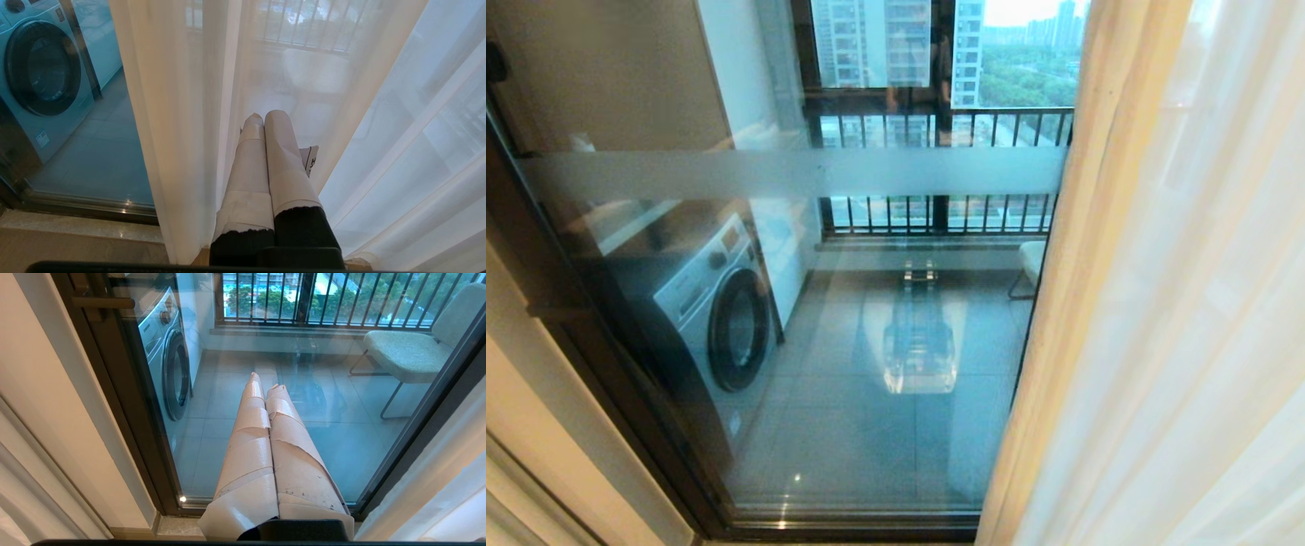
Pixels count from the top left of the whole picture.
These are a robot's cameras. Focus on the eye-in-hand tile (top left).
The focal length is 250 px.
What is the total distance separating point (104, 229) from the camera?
42.63 inches

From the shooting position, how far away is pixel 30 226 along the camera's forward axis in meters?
1.073

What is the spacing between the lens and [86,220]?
1.103 meters

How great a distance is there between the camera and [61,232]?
106.6 centimetres

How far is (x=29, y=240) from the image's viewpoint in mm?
1039

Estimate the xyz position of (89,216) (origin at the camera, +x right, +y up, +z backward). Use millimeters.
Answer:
(-703, -352, -1103)

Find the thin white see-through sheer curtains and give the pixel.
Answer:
[182,113]

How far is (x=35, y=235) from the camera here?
1.053 meters

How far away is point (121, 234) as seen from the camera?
1074 millimetres

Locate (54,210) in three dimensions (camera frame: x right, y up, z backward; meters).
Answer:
(-0.856, -0.322, -1.098)

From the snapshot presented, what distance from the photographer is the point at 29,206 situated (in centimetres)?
111.7
